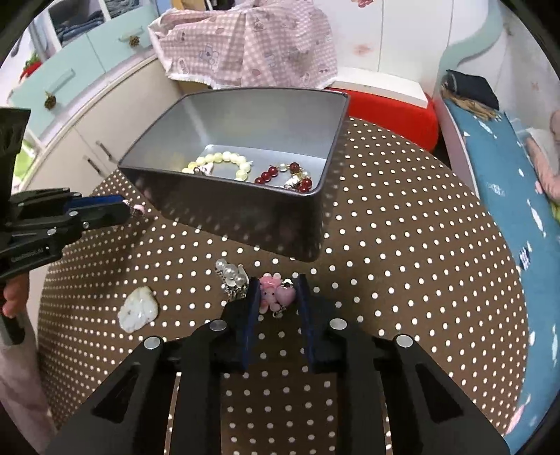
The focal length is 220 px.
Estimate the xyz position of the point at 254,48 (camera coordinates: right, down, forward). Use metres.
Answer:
(-0.067, -0.583, 0.501)

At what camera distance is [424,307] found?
0.111 metres

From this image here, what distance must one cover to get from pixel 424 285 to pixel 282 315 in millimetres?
97

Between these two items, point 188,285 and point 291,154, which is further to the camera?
point 291,154

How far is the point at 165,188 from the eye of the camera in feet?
0.393

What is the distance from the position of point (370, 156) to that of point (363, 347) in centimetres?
16.9

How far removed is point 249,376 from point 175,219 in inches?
5.27

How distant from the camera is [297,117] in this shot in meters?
0.148

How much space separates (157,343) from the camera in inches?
2.45

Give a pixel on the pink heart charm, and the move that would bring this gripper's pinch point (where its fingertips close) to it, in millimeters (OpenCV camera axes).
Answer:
[285, 295], offset (4, 0, -9)

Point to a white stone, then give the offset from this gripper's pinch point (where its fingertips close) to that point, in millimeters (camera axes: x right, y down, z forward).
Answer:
(137,309), offset (-106, 21, 2)

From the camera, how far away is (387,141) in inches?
7.27

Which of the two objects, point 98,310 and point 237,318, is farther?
point 98,310

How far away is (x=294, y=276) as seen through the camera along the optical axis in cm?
13.7

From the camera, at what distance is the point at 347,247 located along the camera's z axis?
141 millimetres

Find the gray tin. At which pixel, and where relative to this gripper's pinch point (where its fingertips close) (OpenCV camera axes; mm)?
(244, 213), offset (-17, -46, -19)

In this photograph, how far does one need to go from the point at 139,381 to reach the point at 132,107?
3.081 feet

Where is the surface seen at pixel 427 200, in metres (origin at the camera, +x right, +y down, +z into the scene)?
(0.126, -0.027, 0.147)

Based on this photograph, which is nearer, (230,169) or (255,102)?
(255,102)

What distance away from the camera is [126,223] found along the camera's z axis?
7.30 inches
